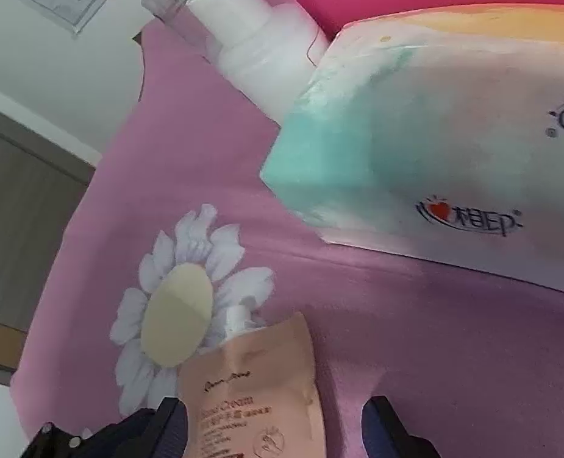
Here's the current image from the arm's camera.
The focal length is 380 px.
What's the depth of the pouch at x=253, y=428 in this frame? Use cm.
around 11.6 cm
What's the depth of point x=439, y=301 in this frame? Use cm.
around 11.0 cm
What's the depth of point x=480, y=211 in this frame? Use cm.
around 7.2 cm
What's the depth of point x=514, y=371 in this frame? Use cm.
around 8.6 cm
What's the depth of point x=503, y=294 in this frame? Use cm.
around 9.8 cm
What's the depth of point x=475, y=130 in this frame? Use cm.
around 7.1 cm
